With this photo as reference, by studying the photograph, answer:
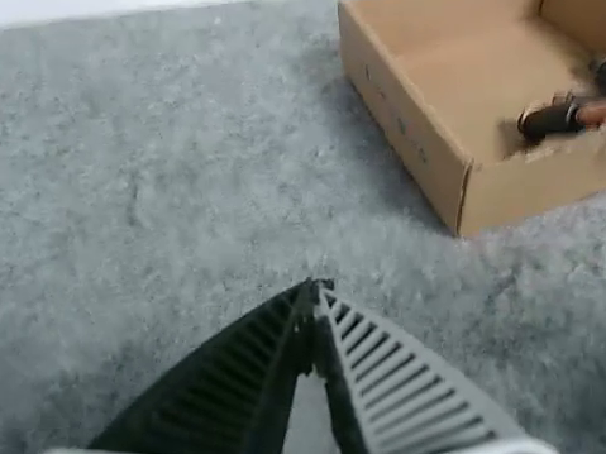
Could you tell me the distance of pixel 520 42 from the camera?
352 millimetres

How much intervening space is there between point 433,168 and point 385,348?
0.538 feet

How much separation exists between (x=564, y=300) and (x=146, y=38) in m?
0.33

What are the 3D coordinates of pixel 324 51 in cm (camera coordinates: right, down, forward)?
(1.4, -11.7, 37.6)

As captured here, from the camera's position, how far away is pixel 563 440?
201 mm

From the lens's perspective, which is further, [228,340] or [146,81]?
[146,81]

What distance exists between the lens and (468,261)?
0.25 m

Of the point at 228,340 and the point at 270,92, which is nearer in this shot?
the point at 228,340

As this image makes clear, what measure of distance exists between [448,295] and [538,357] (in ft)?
0.14

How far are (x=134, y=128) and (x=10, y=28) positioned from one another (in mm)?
177

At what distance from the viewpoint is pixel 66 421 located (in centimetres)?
23.3

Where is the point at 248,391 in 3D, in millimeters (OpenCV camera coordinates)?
(-9, 27, 98)

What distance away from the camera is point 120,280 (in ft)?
0.90

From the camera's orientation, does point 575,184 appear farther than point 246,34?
No

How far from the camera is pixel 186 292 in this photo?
263 millimetres

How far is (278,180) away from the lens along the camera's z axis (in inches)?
11.94

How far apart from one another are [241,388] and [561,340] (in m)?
0.17

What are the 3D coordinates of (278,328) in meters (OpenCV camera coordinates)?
(-0.005, 0.021, 0.118)

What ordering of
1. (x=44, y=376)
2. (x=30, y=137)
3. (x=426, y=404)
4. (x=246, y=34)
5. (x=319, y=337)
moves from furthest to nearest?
(x=246, y=34) > (x=30, y=137) > (x=44, y=376) > (x=319, y=337) > (x=426, y=404)

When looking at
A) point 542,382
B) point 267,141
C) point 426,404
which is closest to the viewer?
point 426,404

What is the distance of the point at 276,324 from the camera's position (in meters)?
0.12

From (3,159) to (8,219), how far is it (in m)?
0.05

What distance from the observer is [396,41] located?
1.141ft
